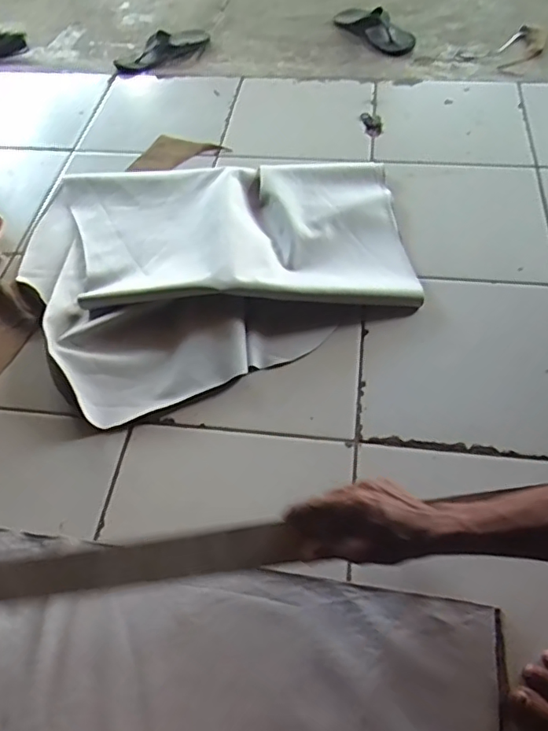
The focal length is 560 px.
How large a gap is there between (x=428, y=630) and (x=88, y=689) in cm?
35.6

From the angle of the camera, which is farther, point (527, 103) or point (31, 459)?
point (527, 103)

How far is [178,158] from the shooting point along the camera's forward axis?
1079 mm

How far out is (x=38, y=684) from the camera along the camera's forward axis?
1.879 ft

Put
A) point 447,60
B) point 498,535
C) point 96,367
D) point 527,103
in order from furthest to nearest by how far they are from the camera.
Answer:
point 447,60 → point 527,103 → point 96,367 → point 498,535

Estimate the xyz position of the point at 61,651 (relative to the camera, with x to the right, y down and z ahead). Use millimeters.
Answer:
(-224, 301, 587)

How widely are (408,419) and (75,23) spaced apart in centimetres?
140.9

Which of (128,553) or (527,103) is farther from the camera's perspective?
(527,103)

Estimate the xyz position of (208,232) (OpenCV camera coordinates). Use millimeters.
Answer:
(-102, -208, 872)

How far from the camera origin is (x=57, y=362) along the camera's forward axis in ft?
2.531

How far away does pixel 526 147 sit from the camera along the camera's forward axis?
40.60 inches

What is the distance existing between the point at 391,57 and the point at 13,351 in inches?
41.36

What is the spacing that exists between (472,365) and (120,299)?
0.520 m

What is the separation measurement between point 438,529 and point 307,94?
957 mm

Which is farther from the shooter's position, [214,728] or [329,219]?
[329,219]

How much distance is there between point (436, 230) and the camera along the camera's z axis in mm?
1002

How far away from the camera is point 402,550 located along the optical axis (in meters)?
0.539

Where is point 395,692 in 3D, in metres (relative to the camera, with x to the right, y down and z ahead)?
(0.121, 0.324, 0.553)

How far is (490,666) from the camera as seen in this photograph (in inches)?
21.94

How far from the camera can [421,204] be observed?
3.289 feet

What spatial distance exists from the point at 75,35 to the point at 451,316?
1253 mm

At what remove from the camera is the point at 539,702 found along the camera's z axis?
0.530 metres

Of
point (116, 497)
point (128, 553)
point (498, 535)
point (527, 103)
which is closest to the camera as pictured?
point (498, 535)
